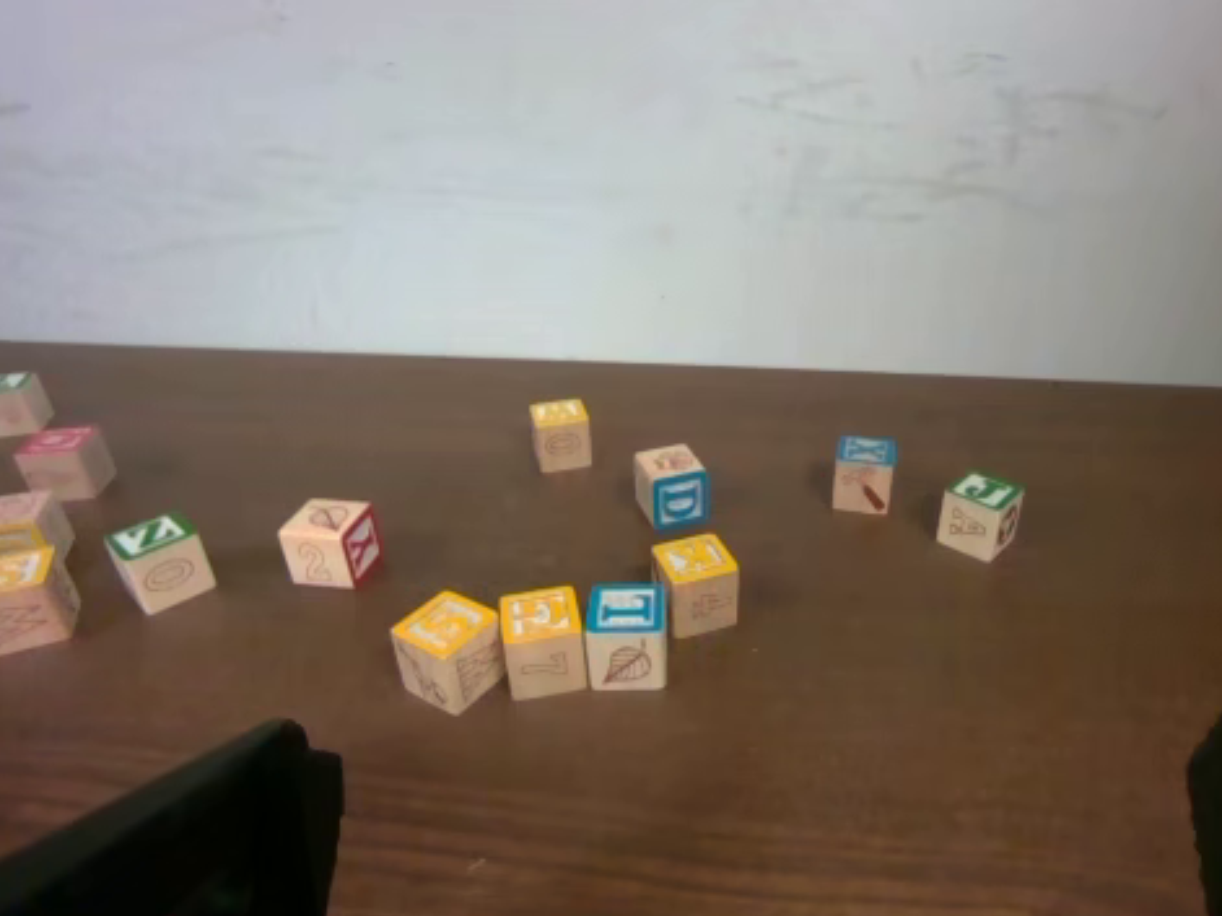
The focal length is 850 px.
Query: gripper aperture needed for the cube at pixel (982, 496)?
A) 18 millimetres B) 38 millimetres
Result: B) 38 millimetres
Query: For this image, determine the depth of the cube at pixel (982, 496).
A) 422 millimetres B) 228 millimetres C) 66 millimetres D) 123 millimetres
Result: A) 422 millimetres
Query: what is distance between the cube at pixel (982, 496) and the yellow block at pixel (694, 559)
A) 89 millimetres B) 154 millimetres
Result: B) 154 millimetres
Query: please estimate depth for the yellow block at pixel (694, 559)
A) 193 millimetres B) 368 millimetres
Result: B) 368 millimetres
